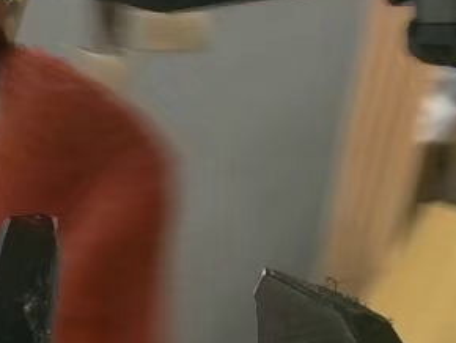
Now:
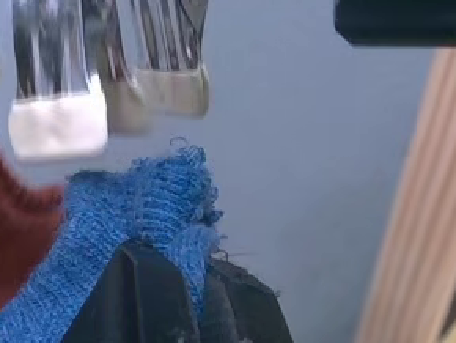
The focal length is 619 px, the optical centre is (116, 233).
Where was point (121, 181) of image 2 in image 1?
moved
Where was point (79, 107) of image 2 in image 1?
moved
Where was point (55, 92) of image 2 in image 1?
moved
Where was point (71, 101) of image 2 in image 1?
moved
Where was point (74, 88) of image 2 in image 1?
moved
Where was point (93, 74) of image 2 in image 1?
moved
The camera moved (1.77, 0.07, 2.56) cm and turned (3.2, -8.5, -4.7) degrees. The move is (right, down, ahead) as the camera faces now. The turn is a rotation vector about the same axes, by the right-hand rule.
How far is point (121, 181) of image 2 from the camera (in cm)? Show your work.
Same point in image 1: it moved, so can't triangulate
Depth ≈ 11.4 cm
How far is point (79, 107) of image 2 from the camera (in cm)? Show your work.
Same point in image 1: it moved, so can't triangulate
Depth ≈ 13.1 cm
